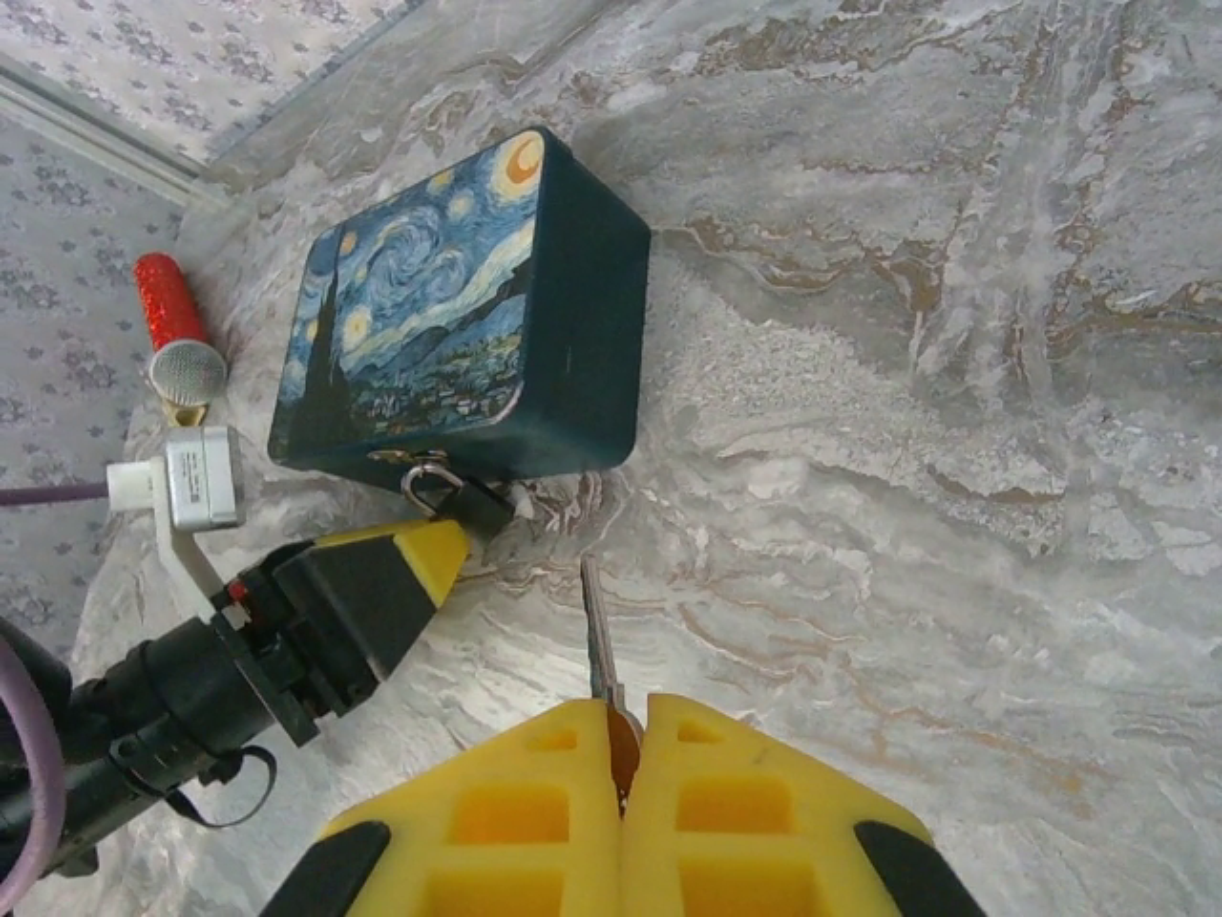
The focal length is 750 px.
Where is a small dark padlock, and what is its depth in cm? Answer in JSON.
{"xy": [472, 505], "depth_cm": 34.2}
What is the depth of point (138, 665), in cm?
27.4
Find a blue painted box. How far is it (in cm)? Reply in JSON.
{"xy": [468, 323], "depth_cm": 29.3}
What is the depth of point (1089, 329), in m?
0.227
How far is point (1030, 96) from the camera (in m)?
0.258
